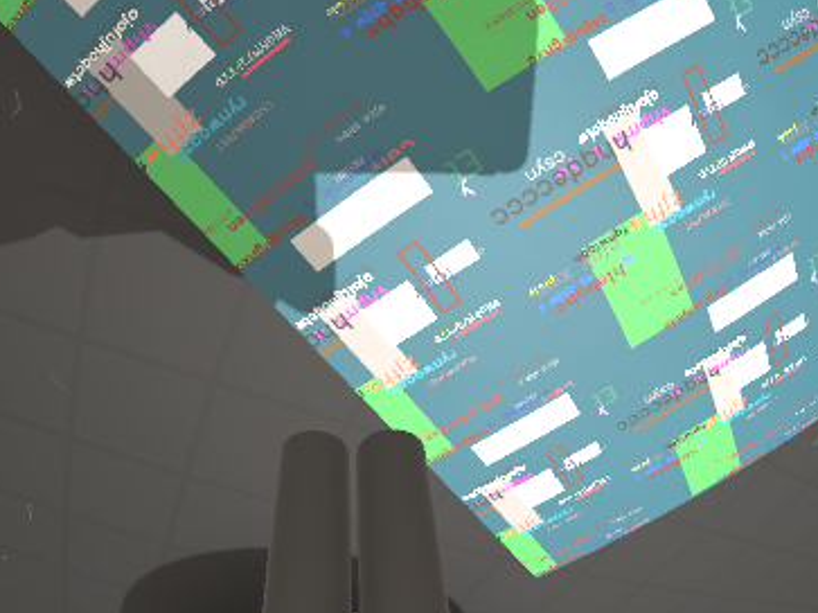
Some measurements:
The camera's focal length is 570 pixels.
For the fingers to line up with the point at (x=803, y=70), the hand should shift 4 inches to the right.
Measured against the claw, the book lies right.
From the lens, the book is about 4 inches away.
